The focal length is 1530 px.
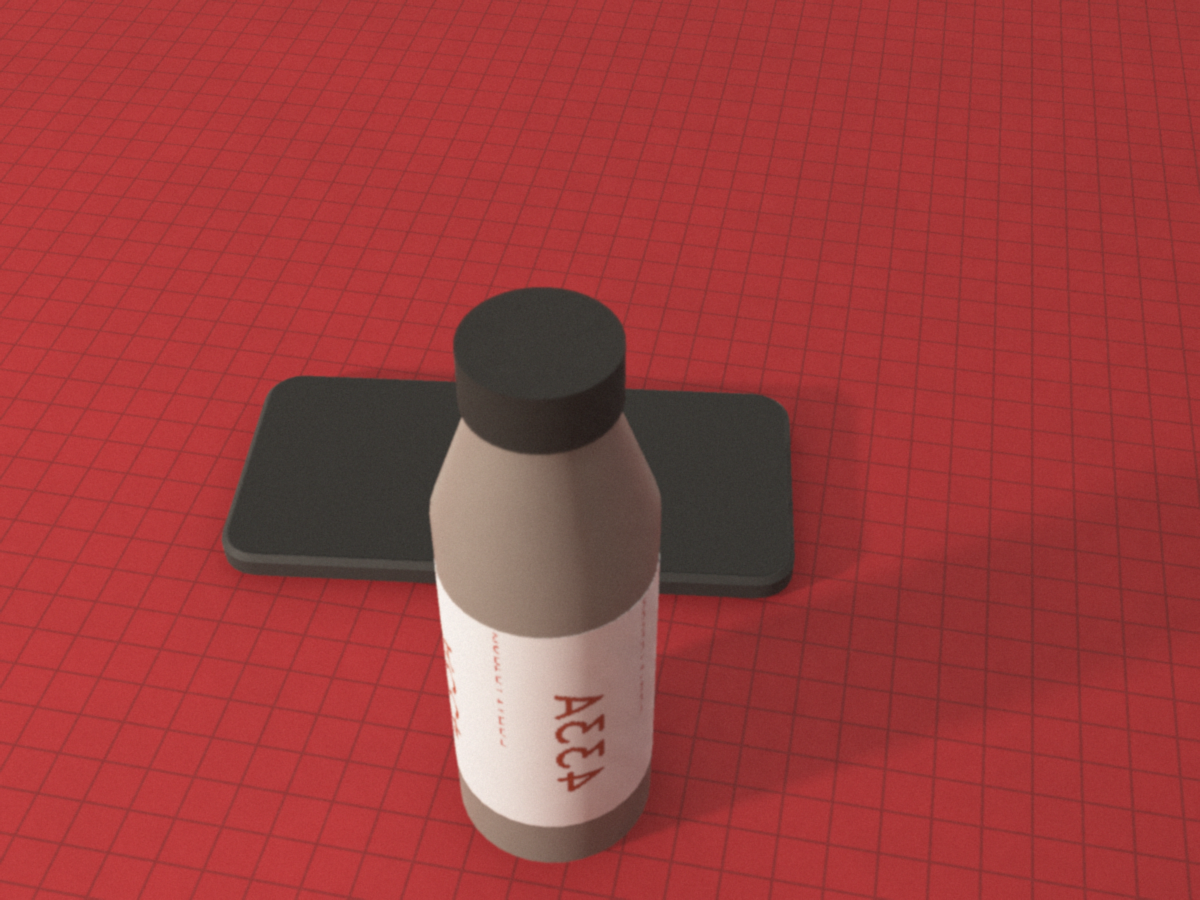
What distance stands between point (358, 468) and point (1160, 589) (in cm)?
21.6

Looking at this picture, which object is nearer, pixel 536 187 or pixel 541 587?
pixel 541 587

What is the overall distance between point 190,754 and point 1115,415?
0.274 m

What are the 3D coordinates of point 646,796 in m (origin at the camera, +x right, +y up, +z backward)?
(0.011, -0.080, -0.353)

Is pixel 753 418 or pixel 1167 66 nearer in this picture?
pixel 753 418

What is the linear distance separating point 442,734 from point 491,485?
0.381 ft

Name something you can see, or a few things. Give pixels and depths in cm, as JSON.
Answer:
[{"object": "bottle", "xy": [548, 577], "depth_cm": 27.7}]

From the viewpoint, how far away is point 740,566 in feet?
1.296

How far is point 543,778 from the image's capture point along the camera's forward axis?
0.320m

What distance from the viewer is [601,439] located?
0.271 meters

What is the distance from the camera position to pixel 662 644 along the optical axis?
0.387m

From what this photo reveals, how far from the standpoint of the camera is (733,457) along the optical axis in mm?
424

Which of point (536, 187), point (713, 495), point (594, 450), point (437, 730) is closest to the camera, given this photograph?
point (594, 450)

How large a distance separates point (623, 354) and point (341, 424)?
0.614 ft

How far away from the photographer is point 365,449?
1.397 feet

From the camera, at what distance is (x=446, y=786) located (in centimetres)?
35.8

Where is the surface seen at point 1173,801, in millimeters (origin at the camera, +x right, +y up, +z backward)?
(133, -81, -355)

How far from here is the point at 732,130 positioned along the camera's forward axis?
1.822ft
